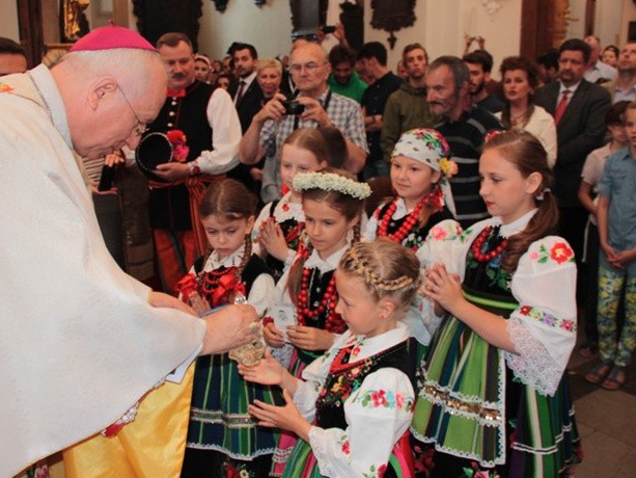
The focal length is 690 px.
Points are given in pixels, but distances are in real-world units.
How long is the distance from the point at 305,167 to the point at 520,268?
110cm

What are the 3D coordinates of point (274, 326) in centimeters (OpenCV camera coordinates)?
(-16, 33, 259)

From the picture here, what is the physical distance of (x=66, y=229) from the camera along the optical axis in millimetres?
1528

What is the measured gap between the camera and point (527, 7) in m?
8.85

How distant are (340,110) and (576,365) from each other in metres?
2.11

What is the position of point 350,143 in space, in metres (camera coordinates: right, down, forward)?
(0.18, -0.53, 3.90)

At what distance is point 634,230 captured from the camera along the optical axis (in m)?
3.95

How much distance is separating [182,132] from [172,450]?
2.61 m

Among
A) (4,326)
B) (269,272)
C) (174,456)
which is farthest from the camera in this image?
(269,272)

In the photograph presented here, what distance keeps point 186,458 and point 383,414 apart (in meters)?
1.05

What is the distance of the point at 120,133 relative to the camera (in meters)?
1.86

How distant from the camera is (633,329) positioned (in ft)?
13.2

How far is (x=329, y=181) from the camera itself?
2.47 m

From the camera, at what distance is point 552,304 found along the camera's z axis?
2.18 m

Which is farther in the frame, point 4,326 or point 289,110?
point 289,110

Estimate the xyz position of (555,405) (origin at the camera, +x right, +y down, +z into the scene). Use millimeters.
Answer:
(790, 554, 2320)

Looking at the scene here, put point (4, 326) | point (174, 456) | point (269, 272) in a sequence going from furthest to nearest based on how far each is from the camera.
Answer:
point (269, 272) → point (174, 456) → point (4, 326)

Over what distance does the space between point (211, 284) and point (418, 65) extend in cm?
401

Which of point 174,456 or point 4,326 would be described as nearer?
point 4,326

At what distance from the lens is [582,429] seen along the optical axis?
347 centimetres

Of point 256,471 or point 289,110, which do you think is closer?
point 256,471

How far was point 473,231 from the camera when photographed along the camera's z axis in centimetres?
252

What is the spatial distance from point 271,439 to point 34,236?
131 cm
